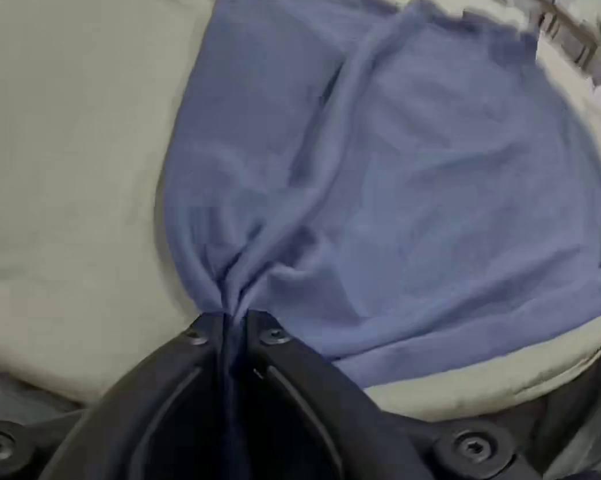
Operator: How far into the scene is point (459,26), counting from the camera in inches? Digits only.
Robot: 15.5
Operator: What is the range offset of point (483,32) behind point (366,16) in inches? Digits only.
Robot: 3.7
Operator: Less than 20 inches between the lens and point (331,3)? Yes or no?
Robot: Yes.
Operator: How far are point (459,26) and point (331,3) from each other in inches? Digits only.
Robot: 9.1
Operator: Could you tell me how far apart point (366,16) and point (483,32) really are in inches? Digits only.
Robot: 9.9
